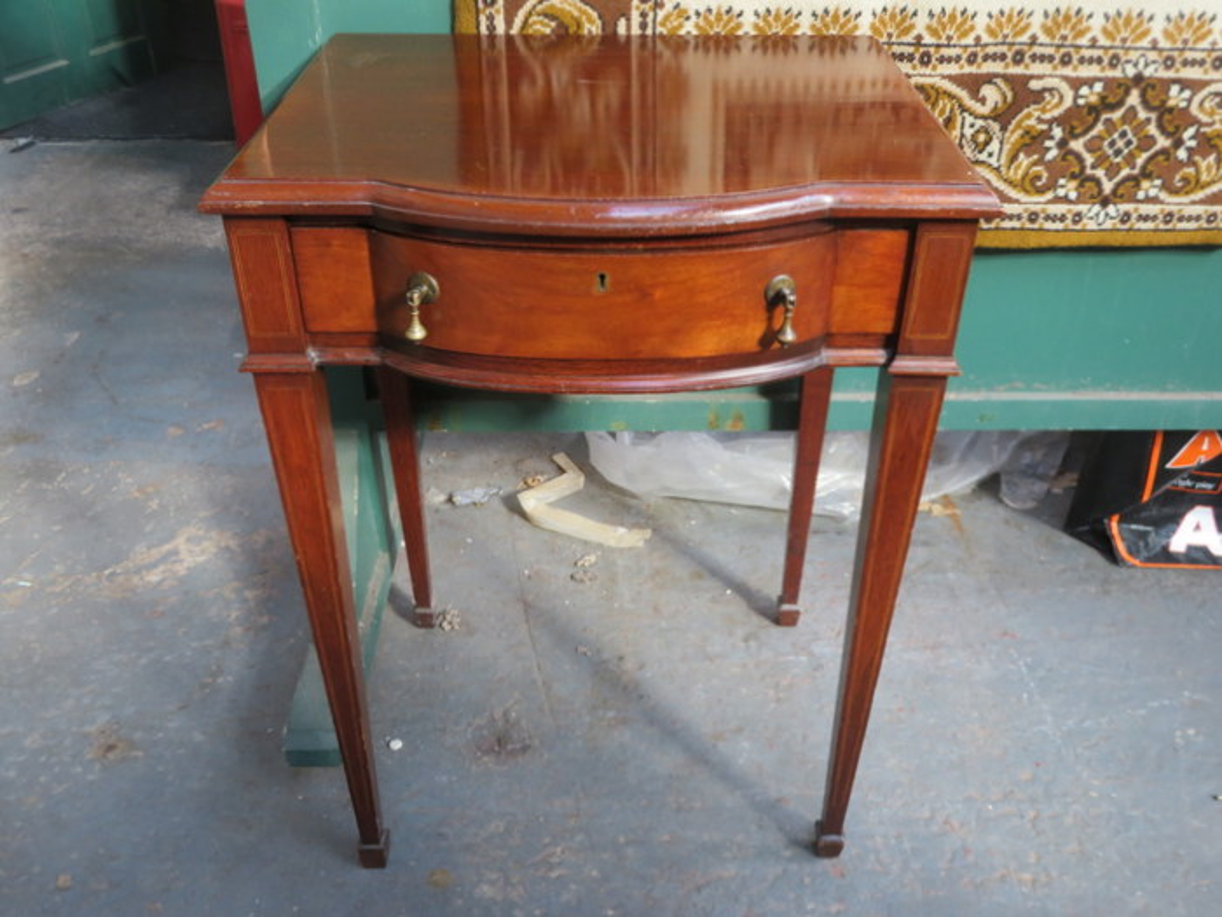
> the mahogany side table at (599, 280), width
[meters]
~0.512 m
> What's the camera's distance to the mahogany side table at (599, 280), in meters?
~1.156 m
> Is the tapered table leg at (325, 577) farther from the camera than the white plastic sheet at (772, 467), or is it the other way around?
the white plastic sheet
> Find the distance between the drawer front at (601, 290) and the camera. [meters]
~1.160 m
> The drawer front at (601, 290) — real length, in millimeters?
~414 mm
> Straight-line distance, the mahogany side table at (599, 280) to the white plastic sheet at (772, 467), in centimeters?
~86.8 cm
